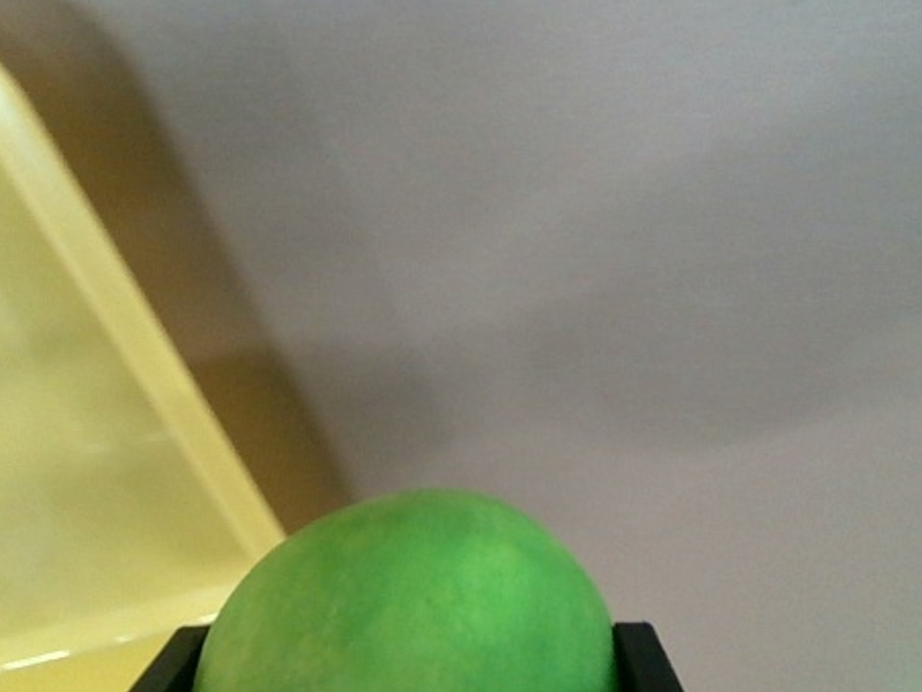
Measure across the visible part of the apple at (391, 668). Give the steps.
True size ≈ 7.0 cm
Opposite edges: (198, 668), (612, 668)
Size in the image = 612 − 198 = 414 px
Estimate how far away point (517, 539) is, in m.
0.140
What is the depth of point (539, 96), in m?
0.219
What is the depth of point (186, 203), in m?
0.234
